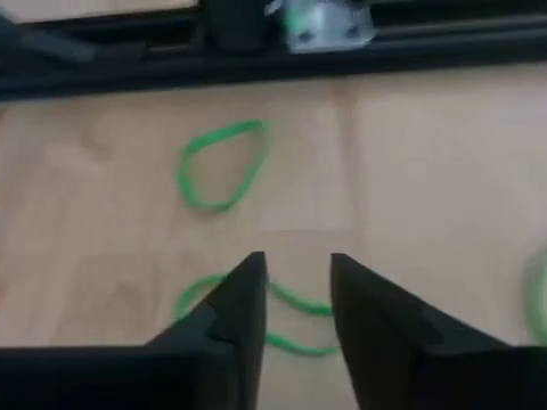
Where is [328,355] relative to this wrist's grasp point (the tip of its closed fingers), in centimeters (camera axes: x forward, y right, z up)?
(4.2, 1.5, -4.2)

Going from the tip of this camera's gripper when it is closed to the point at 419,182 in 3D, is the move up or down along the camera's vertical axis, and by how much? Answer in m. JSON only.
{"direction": "up", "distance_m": 0.031}

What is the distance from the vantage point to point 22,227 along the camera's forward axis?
0.198 meters

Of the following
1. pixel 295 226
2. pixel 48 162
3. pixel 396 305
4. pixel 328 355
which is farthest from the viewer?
pixel 48 162

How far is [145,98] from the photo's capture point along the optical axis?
0.824ft

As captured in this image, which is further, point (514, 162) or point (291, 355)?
point (514, 162)

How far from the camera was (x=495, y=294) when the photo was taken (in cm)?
16.1

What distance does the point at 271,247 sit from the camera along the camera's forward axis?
0.593 ft

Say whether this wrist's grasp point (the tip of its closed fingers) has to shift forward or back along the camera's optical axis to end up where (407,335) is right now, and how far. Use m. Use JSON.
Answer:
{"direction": "back", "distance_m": 0.046}

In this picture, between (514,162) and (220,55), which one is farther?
(220,55)

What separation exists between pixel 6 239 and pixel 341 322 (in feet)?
0.627

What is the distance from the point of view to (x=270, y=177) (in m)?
0.205

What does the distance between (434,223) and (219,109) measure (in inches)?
5.72

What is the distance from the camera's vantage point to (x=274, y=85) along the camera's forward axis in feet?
0.814

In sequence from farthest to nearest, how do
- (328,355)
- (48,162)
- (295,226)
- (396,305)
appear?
(48,162) > (295,226) > (328,355) > (396,305)

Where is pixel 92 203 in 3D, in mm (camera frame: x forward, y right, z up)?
(204, -101, 1)

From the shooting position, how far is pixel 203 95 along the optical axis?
248mm

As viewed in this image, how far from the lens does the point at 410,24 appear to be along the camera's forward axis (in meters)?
0.245

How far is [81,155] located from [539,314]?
251 mm

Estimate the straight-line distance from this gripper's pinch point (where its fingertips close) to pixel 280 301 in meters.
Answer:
0.061

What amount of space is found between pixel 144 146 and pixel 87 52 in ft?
0.285

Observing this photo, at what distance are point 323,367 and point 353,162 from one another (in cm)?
10.9

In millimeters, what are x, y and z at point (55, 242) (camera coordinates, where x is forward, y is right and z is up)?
(191, -115, -20)

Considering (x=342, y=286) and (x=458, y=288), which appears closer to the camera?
(x=342, y=286)

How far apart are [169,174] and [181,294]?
0.074m

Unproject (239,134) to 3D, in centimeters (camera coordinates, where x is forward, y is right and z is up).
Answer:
(22.5, -2.0, 4.2)

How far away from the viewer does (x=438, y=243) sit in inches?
6.92
